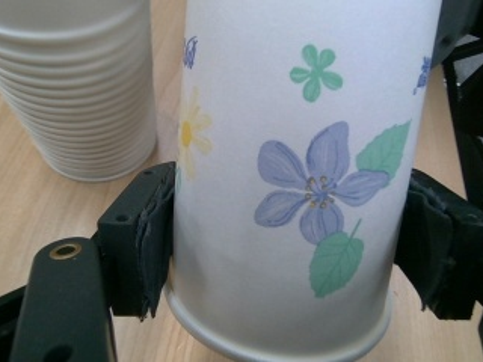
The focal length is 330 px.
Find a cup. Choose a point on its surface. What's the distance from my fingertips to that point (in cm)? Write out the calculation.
Where the fingertips would meet: pixel (273, 187), depth: about 11.2 cm
Cup: pixel (305, 74), depth: about 6.0 cm
Ahead = object depth - fingertip depth = 6.0 - 11.2 = -5.2 cm
Right of the fingertips: about 0.1 cm
Down from the fingertips: about -2.1 cm
Total distance = sqrt(ahead^2 + right^2 + down^2) = sqrt((-5.2)^2 + 0.1^2 + (-2.1)^2) = 5.6 cm
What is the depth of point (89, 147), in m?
0.167
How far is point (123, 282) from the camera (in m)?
0.074
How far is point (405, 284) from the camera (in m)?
0.204
